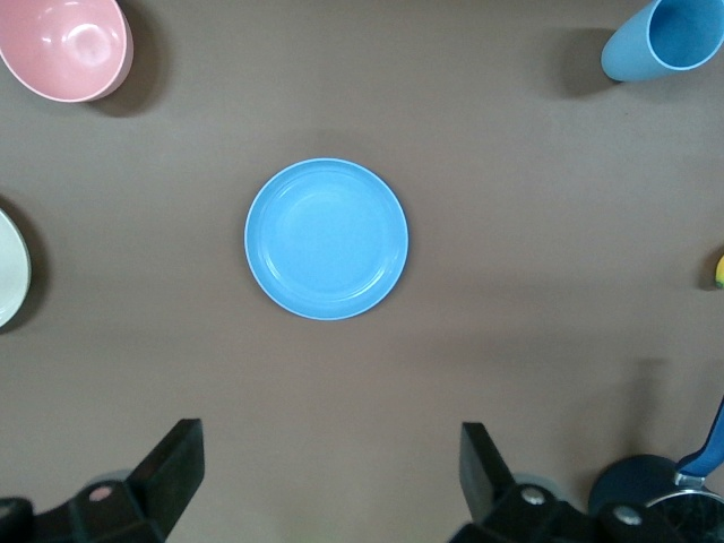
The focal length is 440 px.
How far should you strafe to line up with the blue plate at 325,236?
35mm to the left
How far is the blue plate at 325,236 in front of your fingers, counting only the direction they point?
398mm
